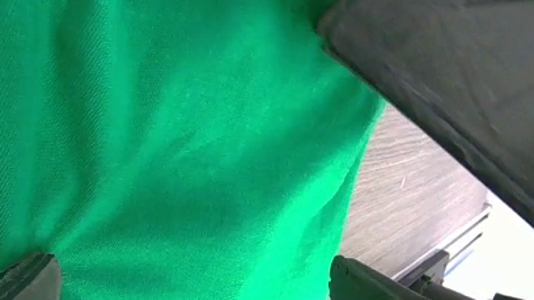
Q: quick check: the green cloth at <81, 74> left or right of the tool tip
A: Left.
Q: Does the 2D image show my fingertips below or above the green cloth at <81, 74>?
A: Below.
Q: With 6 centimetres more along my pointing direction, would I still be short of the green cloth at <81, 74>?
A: no
